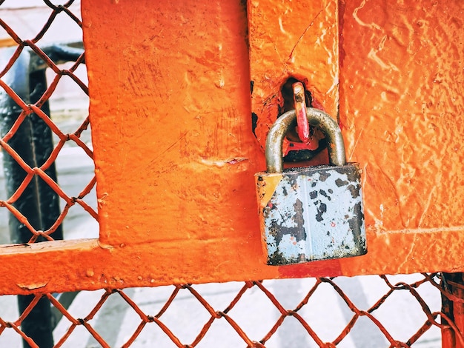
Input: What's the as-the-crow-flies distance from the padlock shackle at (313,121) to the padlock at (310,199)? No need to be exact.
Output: 4 centimeters.
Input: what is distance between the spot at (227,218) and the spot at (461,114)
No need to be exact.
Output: 14 centimeters.
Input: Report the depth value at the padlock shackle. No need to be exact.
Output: 32 centimeters.
